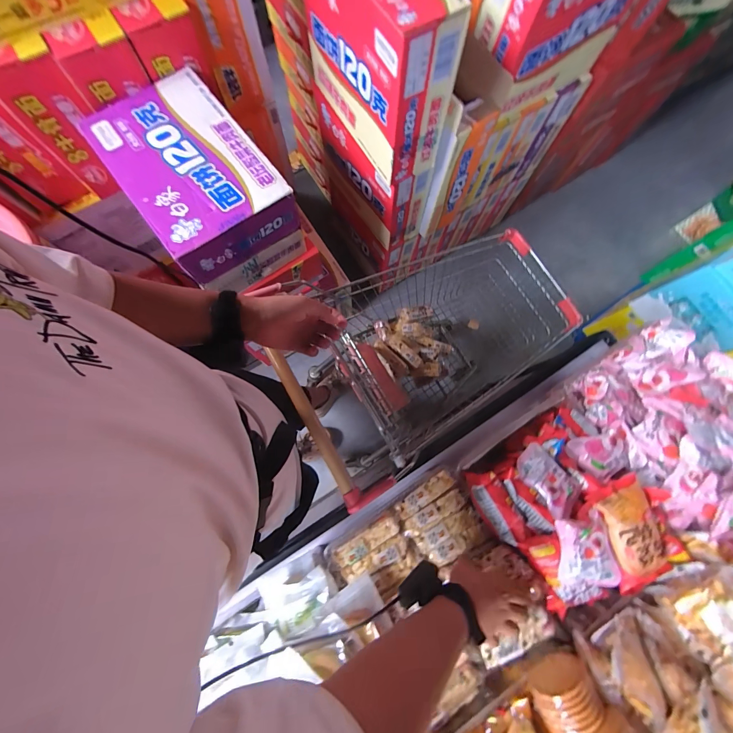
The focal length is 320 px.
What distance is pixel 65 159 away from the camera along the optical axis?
87.8 centimetres

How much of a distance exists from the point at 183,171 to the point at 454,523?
95.7cm

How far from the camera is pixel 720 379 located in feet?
2.158

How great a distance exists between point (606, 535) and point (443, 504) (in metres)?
0.251

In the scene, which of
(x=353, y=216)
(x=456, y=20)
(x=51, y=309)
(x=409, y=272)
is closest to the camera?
(x=51, y=309)

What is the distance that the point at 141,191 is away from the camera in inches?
28.11

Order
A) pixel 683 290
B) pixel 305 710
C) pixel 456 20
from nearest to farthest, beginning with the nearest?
1. pixel 305 710
2. pixel 456 20
3. pixel 683 290

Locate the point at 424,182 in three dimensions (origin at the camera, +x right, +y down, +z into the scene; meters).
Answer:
(0.189, -0.602, 1.048)

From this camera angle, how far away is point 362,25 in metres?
0.694

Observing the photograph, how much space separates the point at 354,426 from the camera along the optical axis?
1479 millimetres

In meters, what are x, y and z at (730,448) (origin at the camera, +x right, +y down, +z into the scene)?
(0.644, 0.146, 0.565)

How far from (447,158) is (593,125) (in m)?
1.263

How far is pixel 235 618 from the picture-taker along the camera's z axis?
22.21 inches

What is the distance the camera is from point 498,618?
1.523 ft

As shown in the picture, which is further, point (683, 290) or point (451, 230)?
point (451, 230)

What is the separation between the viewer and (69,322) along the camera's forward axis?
231 millimetres

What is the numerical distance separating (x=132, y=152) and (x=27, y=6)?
0.315m

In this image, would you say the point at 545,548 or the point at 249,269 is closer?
the point at 545,548

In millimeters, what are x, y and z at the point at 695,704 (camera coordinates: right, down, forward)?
(410, 420, 398)

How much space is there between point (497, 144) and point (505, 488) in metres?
1.213

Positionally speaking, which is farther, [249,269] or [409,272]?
[409,272]

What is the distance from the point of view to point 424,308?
43.97 inches

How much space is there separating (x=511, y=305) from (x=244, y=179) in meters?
0.904
